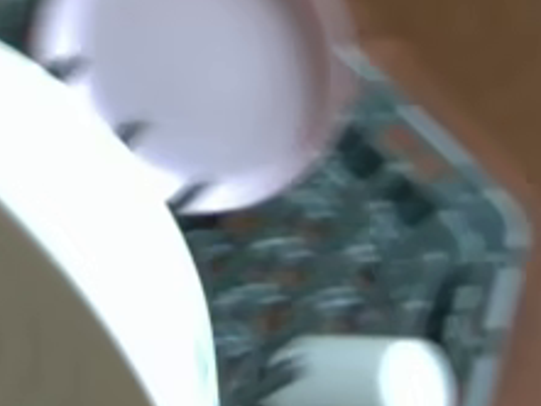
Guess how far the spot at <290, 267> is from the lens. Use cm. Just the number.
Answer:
57.9
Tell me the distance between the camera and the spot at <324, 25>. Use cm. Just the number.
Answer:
45.2
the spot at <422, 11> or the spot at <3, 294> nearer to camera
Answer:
spot at <3, 294>
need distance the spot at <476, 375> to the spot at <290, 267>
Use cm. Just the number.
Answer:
14.5
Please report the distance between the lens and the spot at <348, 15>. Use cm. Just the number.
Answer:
87.0
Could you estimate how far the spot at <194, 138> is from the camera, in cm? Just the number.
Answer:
50.0
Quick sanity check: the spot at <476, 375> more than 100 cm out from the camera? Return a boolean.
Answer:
False
